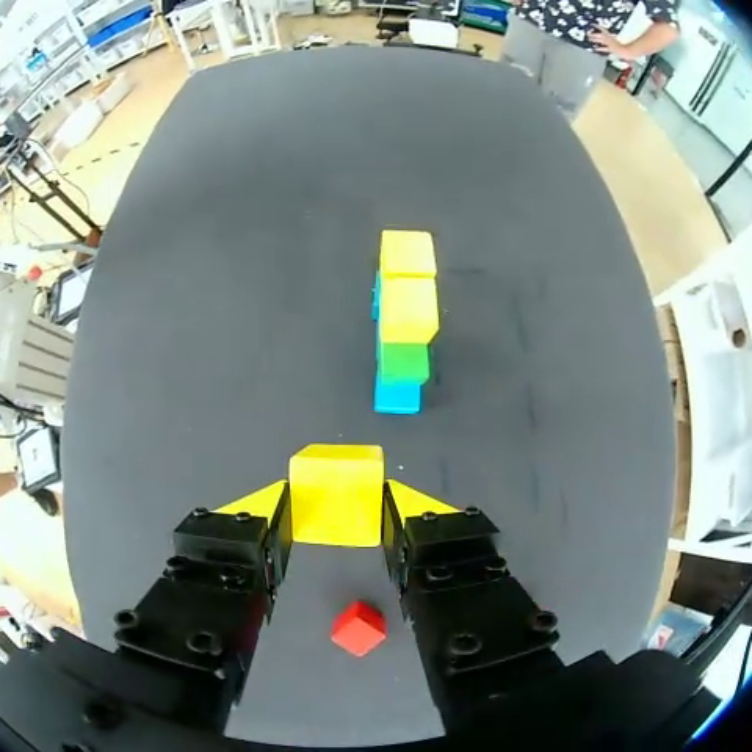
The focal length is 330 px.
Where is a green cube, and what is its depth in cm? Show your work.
Location: (403, 361)
Edge pixels: (378, 363), (428, 363)
Span in pixels = 428 - 378 = 50 px
Physical span ≈ 3.0 cm
Depth = focal length · physical span / span in pixels = 330 · 3.0 / 50 = 19.8 cm
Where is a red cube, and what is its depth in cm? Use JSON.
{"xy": [357, 630], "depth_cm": 18.3}
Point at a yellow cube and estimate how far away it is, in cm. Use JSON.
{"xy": [406, 249], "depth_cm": 18.5}
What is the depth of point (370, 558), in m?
0.22
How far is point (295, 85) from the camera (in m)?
0.36
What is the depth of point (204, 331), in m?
0.27
